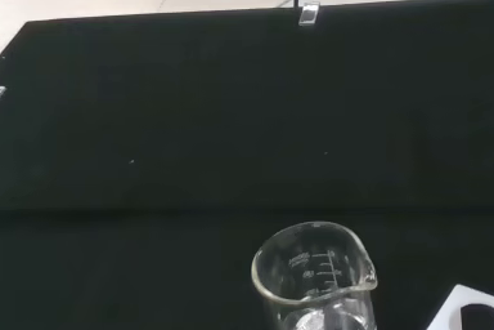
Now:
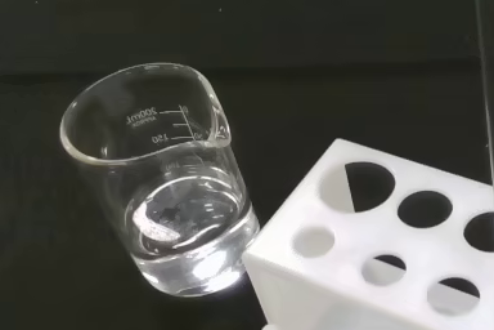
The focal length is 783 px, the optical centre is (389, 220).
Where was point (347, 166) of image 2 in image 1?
[465, 306]
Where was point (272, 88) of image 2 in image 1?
[374, 223]
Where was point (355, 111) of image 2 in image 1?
[444, 245]
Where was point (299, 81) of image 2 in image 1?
[396, 218]
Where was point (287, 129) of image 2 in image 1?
[390, 259]
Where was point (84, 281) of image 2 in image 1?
out of view
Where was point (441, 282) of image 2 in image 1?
out of view
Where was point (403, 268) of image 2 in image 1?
out of view
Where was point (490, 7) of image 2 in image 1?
out of view
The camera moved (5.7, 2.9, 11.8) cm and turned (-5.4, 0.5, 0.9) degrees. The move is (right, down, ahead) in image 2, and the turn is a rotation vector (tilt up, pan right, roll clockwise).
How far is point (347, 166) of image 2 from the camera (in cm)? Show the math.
In image 1: (465, 306)
Lens distortion: small
Corrected for the turn = (465, 306) rotated by (5.4, -0.5, -0.9) degrees = (458, 231)
Shift in x = 458 - 347 = 111 px
Pixels from centre = 458 - 389 = 69 px
Depth = (focal length * move right - pixels from centre * move ahead) / shift = (783 * 5.7 - 69 * 11.8) / 111 = (4463.1 - 814.2) / 111 = 3648.9 / 111 = 32.9 cm
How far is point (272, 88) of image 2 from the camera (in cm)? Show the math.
In image 1: (374, 223)
Lens distortion: small
Corrected for the turn = (374, 223) rotated by (5.4, -0.5, -0.9) degrees = (367, 149)
Shift in x = 367 - 272 = 95 px
Pixels from centre = 367 - 389 = -22 px
Depth = (focal length * move right - pixels from centre * move ahead) / shift = (783 * 5.7 - (-22) * 11.8) / 95 = (4463.1 - (-259.6)) / 95 = 4722.7 / 95 = 49.7 cm
